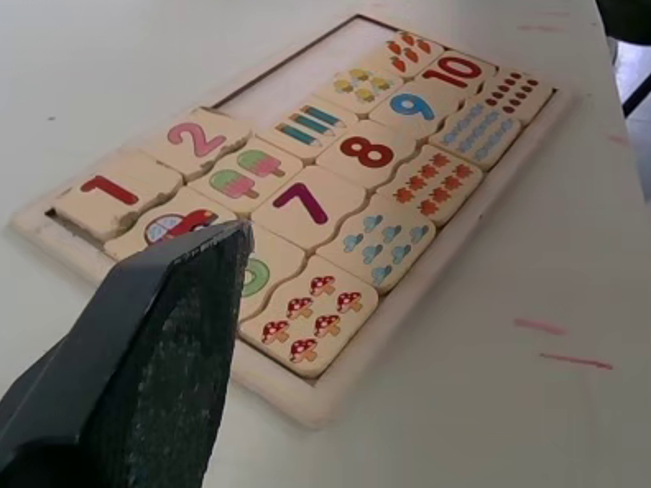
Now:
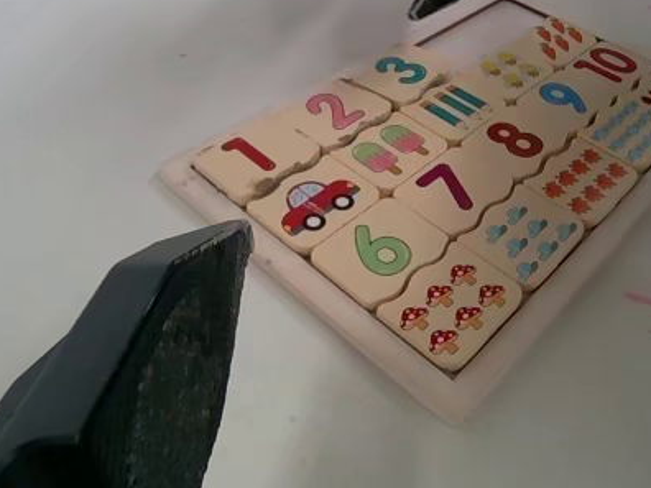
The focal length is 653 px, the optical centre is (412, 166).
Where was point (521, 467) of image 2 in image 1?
[384, 455]
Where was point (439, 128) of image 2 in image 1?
[294, 149]
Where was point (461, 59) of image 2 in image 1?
[315, 80]
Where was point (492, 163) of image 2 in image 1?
[345, 177]
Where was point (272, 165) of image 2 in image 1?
[135, 199]
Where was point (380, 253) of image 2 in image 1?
hidden
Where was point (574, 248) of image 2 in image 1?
[426, 249]
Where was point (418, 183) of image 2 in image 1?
[275, 204]
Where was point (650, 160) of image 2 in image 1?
[494, 158]
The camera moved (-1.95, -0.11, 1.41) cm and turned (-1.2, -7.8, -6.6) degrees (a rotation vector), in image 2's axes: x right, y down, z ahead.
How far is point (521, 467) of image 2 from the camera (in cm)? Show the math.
Match in image 1: (384, 455)
Lens distortion: small
Corrected for the turn = (384, 455) rotated by (1.2, 7.8, 6.6) degrees = (441, 439)
Parallax in x = 441 − 521 = -80 px
Pixels from centre = 441 − 412 = 29 px
Depth = (focal length × move right − pixels from centre × move ahead) ÷ parallax = (653 × (-1.95) − 29 × 1.41) ÷ (-80) = (-1273.35 − 40.89) ÷ (-80) = -1314.24 ÷ (-80) = 16.4 cm
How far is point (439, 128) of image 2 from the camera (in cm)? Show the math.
Match in image 1: (294, 149)
Lens distortion: small
Corrected for the turn = (294, 149) rotated by (1.2, 7.8, 6.6) degrees = (387, 127)
Parallax in x = 387 − 439 = -52 px
Pixels from centre = 387 − 412 = -25 px
Depth = (focal length × move right − pixels from centre × move ahead) ÷ parallax = (653 × (-1.95) − (-25) × 1.41) ÷ (-52) = (-1273.35 − (-35.25)) ÷ (-52) = -1238.1 ÷ (-52) = 23.8 cm
